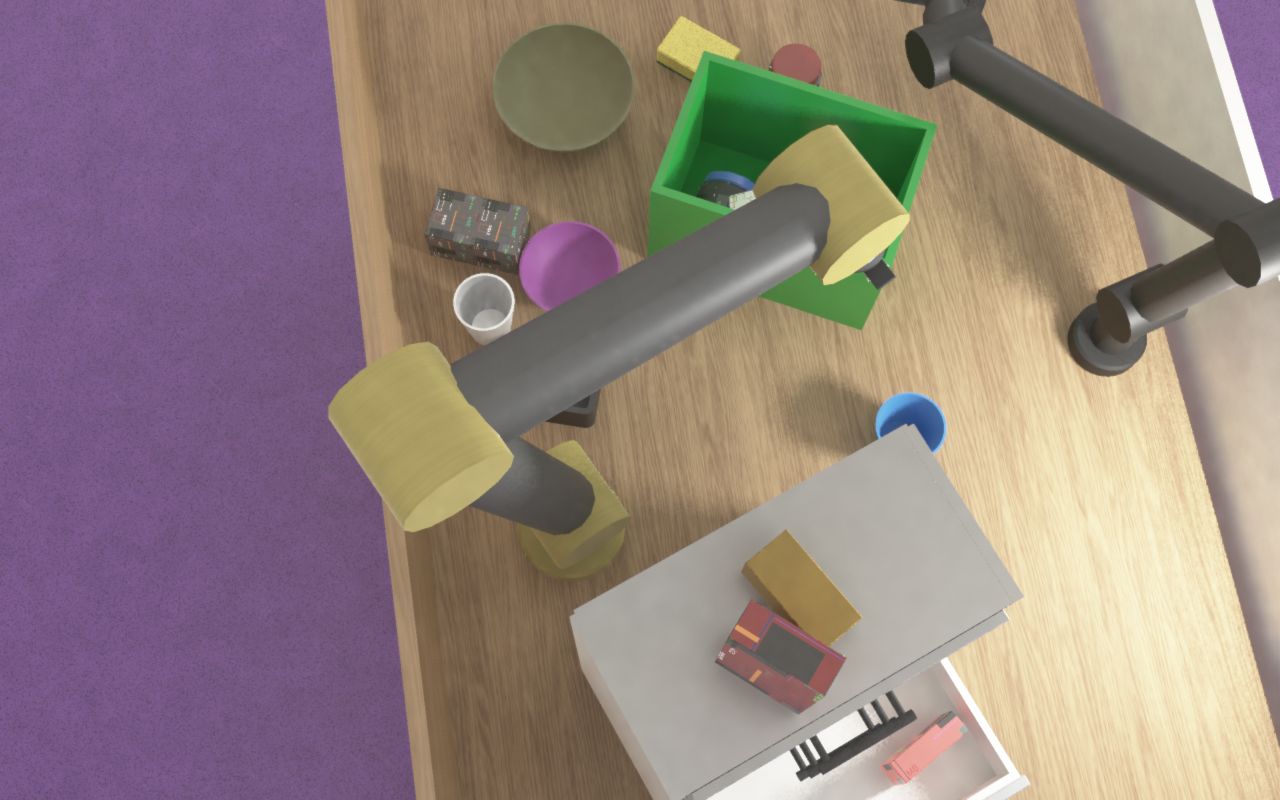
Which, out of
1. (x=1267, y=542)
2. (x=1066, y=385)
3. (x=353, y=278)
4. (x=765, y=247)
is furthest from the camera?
(x=353, y=278)

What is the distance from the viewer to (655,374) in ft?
6.331

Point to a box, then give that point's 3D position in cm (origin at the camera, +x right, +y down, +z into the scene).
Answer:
(923,748), at (31.2, 38.4, 162.6)

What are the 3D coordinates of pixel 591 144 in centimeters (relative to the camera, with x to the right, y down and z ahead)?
(-6.4, -33.9, 195.8)

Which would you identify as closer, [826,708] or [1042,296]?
[826,708]

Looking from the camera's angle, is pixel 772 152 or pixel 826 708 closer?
pixel 826 708

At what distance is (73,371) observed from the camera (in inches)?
112.34

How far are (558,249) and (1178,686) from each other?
0.962 metres

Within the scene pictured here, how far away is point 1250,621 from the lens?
1.894 m

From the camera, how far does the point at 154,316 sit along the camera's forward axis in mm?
2887

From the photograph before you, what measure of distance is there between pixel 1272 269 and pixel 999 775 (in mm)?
632

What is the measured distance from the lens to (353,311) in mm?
2895

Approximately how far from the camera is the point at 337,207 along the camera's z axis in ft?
9.701

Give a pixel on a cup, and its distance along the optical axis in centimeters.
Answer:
[485,307], 194.2 centimeters

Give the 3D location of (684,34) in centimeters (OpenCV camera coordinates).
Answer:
(6.1, -50.3, 203.2)

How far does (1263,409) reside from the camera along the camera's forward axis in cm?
177.3

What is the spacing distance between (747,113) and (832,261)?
0.597 meters

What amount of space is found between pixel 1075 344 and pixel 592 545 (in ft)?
2.276

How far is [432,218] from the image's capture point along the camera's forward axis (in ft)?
6.269
